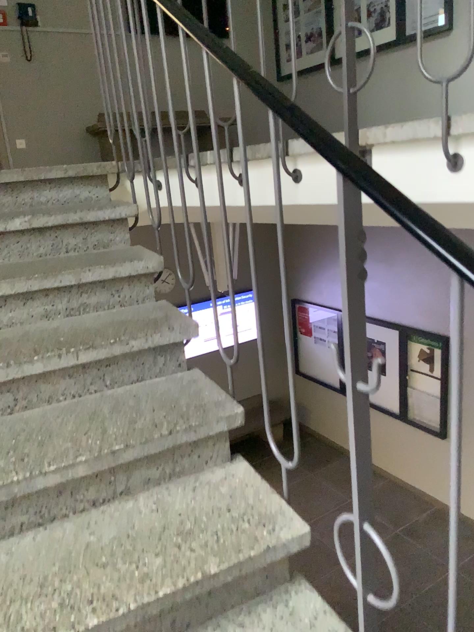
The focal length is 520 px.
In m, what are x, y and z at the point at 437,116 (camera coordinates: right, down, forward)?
(0.51, -0.49, 1.32)

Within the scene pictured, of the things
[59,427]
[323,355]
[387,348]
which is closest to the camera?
[387,348]

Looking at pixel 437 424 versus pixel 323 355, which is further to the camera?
pixel 323 355

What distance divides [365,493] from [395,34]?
1108 millimetres

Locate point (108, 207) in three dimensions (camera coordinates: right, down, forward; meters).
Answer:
(-0.49, -0.39, 2.03)

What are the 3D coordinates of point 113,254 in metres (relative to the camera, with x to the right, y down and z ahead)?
(-0.45, -0.20, 1.91)

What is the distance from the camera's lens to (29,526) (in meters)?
1.19

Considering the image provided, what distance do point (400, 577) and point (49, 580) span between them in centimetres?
68

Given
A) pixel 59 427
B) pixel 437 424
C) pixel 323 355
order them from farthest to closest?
pixel 59 427 → pixel 323 355 → pixel 437 424

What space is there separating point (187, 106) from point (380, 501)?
1.09 meters

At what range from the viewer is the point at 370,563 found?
0.99m

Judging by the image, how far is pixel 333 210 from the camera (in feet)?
5.61

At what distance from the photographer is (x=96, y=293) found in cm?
175

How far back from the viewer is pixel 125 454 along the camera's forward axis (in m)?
1.25

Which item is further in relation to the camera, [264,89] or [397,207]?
[397,207]

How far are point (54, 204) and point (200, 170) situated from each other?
60 cm

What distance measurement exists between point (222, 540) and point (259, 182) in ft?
3.40

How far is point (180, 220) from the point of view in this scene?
5.98ft

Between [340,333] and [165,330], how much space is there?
0.75 metres

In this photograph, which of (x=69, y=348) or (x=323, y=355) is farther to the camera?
(x=69, y=348)

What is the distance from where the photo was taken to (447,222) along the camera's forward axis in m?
1.45

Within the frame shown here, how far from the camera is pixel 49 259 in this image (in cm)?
184

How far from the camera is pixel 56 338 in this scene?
4.97 feet
